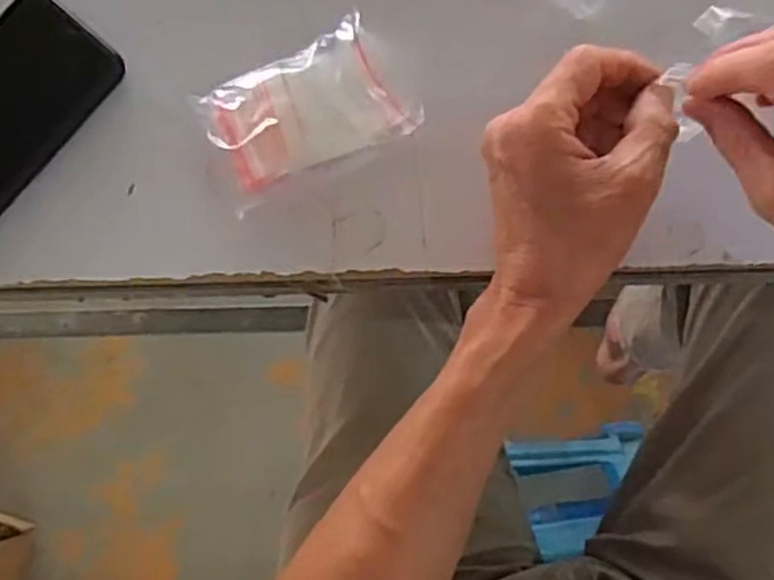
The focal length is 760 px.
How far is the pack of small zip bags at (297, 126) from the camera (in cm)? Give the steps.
Edges: (207, 140), (387, 54)
Real size ≈ 10.7 cm
Size in the image = √((387 - 207)² + (140 - 54)²) = 199 px
Distance from the camera = focal length · real size / size in the image = 760 · 10.7 / 199 = 40.9 cm
